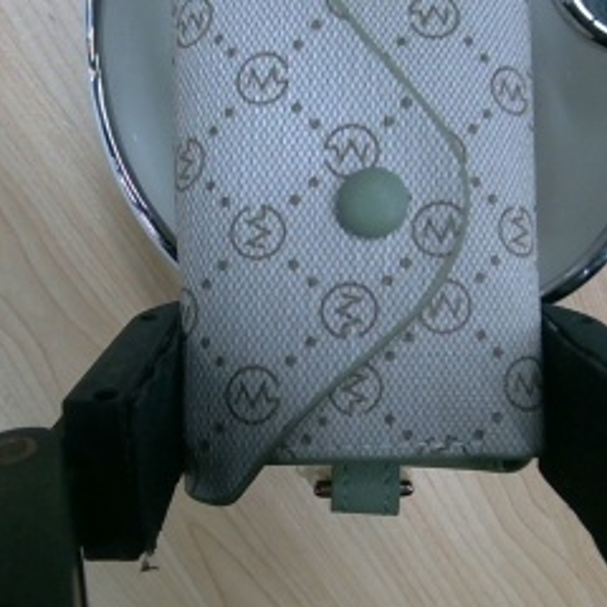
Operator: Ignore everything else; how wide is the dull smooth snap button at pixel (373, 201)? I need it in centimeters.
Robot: Maybe 1.1 centimetres.
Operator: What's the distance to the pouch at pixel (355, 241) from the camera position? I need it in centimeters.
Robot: 8.1 centimetres or so.
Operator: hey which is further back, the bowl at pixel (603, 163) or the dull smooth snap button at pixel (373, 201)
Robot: The bowl.
